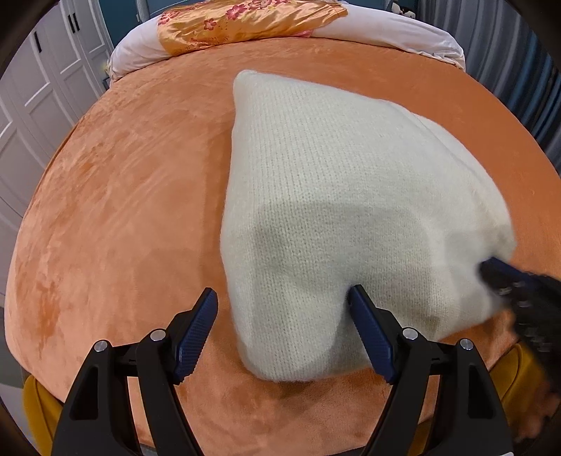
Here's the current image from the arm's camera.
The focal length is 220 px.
Query: Give me the range from the camera to pixel (422, 339).
Result: 6.3 cm.
Query: So how far away from us is pixel (392, 234) in this picture?
Result: 11.3 cm.
Query: How much farther away does pixel (409, 70) sit than pixel (258, 380)?
Result: 26.4 cm.
Query: At what distance from the camera does pixel (234, 205) appear?
Result: 12.3 cm.
Query: For this image, determine the depth of pixel (312, 255).
Result: 10.7 cm.
Query: For this image, determine the depth of pixel (224, 405).
Result: 11.7 cm.
